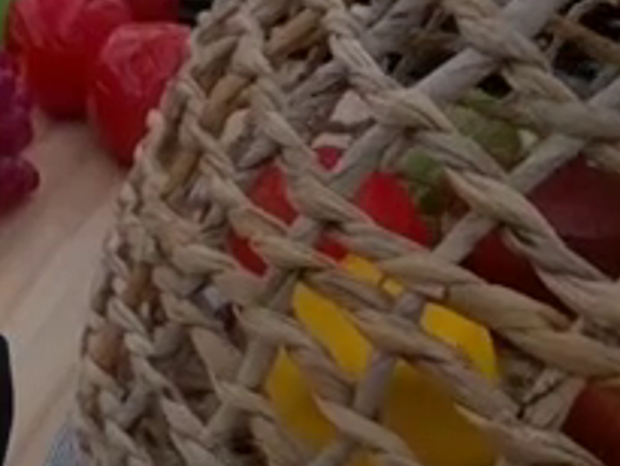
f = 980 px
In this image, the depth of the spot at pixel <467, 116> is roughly 16.4 cm.
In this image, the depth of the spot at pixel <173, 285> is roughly 20.3 cm.
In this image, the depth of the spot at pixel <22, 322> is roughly 38.6 cm.
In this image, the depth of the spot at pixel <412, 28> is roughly 16.7 cm.
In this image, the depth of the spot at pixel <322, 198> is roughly 17.1 cm.
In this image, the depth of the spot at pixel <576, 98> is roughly 15.0 cm.
